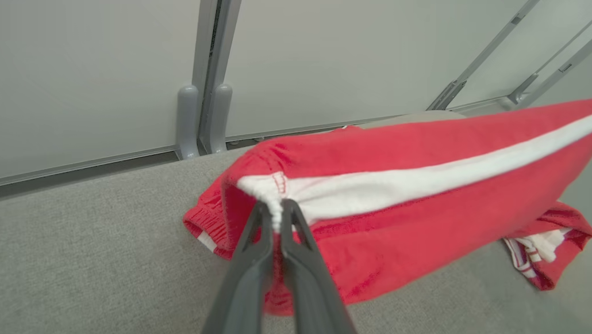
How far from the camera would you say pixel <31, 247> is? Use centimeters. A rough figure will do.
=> 19 cm
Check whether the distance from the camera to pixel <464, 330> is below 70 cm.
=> yep
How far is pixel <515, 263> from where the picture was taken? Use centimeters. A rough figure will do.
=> 37 cm
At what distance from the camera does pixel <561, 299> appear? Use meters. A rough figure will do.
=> 0.38 m
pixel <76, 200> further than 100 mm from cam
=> yep
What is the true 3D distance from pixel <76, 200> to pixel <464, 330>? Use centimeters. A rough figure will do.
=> 38 cm
